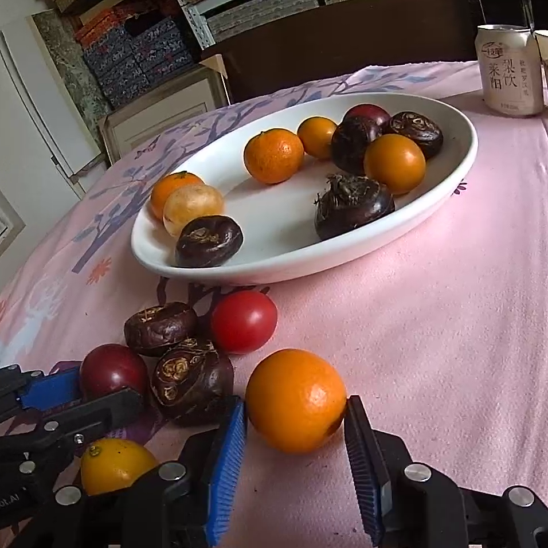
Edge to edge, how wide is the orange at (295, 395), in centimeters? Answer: 3.4 cm
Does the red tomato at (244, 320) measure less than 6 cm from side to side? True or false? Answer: true
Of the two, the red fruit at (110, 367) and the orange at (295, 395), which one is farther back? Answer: the red fruit
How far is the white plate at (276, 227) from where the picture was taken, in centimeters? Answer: 22.4 cm
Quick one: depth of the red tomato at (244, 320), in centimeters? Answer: 15.7 cm
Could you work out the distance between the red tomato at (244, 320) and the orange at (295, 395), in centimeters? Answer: 5.8 cm
